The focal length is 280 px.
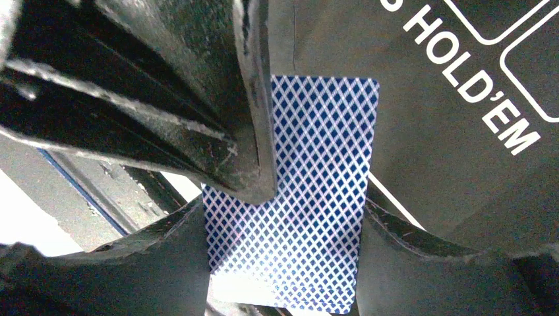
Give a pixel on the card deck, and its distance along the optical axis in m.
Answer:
[310, 197], 0.108 m

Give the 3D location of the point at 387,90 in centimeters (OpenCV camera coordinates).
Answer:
(8.4, -5.4, 22.5)

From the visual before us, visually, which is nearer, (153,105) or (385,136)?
(153,105)

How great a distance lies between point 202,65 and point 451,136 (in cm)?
22.6

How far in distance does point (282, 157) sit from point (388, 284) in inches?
2.09

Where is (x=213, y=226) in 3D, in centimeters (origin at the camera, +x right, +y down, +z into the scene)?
(-2.8, 2.8, 11.7)

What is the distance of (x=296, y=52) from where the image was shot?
0.227m

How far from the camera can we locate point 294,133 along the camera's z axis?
0.102 m

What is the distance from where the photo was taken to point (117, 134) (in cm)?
7.6

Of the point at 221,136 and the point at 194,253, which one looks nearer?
the point at 221,136

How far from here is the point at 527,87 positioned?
208mm

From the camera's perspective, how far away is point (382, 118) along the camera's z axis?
23.2cm

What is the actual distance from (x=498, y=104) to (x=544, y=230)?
0.394 feet

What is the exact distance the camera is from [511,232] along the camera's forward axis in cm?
24.3

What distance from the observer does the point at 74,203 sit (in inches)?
12.02

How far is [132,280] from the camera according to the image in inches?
2.42

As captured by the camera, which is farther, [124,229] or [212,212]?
[124,229]

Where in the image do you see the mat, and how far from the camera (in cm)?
(455,171), 23.5 cm

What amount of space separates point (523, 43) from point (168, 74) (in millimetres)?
248
